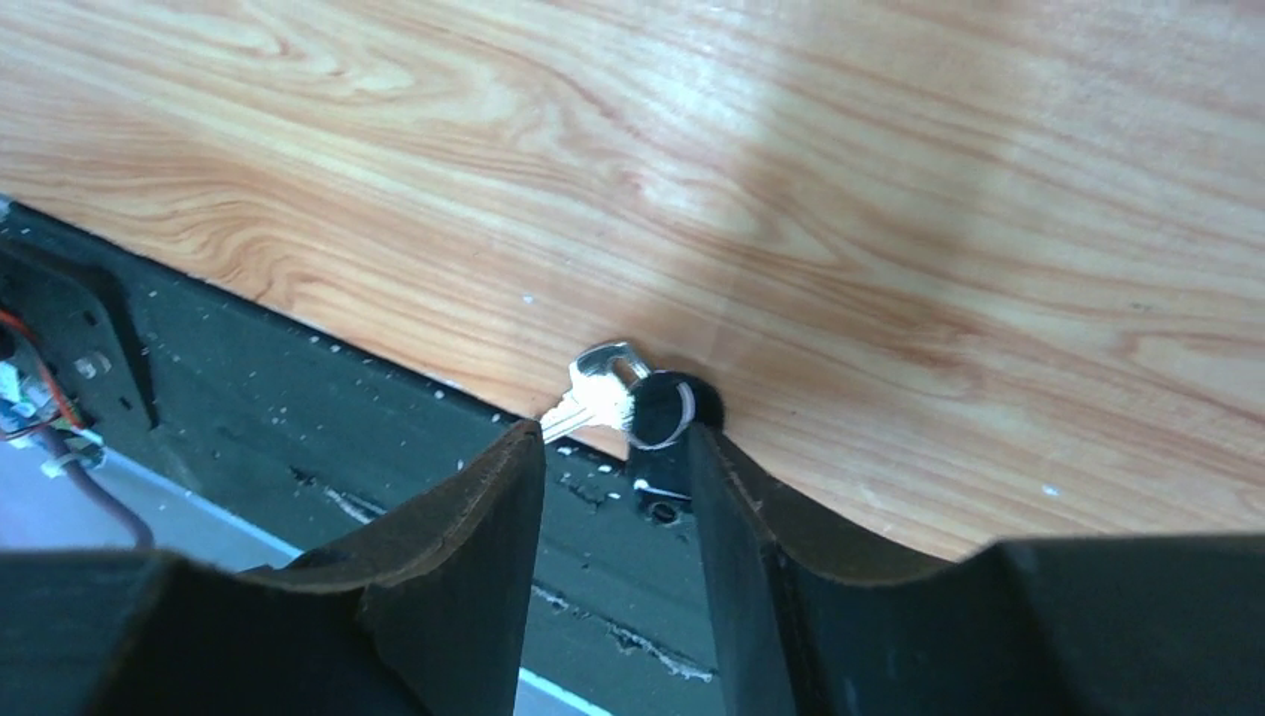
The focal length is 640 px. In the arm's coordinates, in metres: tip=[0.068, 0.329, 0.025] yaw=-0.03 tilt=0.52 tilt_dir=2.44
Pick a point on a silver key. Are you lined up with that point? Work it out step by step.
Silver key: pixel (594, 403)
Going straight down, the gripper lands at: (615, 411)
Gap right in the image ≈ -0.007 m
Gap up in the image ≈ -0.001 m
Image right, in the arm's axes = (cos(yaw), sin(yaw)) = (cos(-0.03), sin(-0.03)) = (1.000, -0.030)
Image up, in the arm's axes = (-sin(yaw), cos(yaw)) = (0.030, 1.000)
Move = gap right × image right + gap up × image up = -0.007 × (1.000, -0.030) + (-0.001) × (0.030, 1.000) = (-0.007, -0.001) m
Target = tip + move = (0.068, 0.329) + (-0.007, -0.001) = (0.061, 0.328) m
Length of the move = √((-0.007)² + (-0.001)²) = 0.007 m
Lined up (within 0.02 m)? 0.007 < 0.02, so yes
